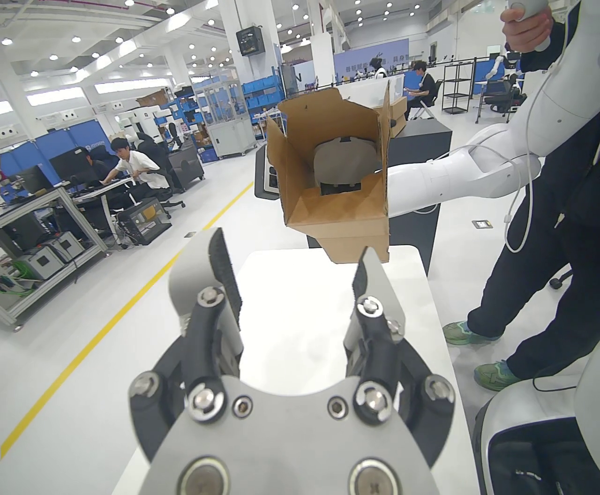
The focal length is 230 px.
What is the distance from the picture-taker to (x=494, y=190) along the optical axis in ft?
1.084

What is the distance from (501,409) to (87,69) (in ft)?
27.863

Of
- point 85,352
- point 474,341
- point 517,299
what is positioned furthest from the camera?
point 85,352

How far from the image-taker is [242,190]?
3487 millimetres

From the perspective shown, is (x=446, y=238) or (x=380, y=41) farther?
(x=380, y=41)

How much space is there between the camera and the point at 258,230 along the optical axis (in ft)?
7.765

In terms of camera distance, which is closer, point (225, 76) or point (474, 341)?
point (474, 341)

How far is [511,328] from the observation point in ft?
3.460

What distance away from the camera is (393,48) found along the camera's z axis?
17.632ft

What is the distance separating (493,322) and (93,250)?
355.3cm

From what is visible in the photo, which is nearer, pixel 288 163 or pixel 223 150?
pixel 288 163

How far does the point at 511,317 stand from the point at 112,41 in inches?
323.47

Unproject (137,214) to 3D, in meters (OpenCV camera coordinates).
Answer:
(-1.817, -0.417, 2.569)

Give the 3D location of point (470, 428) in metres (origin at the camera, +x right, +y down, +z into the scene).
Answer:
(0.693, 0.691, 0.797)

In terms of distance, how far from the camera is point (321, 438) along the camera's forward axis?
0.053 metres

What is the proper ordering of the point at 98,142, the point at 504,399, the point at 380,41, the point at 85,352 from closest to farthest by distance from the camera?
1. the point at 504,399
2. the point at 85,352
3. the point at 98,142
4. the point at 380,41

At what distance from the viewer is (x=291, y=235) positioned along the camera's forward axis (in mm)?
2164

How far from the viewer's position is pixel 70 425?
1.077 metres

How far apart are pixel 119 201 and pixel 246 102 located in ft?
14.711

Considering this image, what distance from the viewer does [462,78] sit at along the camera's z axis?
13.406ft

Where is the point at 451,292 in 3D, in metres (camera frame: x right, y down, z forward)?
(0.958, 0.252, 1.318)

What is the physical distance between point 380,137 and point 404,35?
26.785 ft

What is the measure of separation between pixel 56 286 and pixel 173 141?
309.5 centimetres
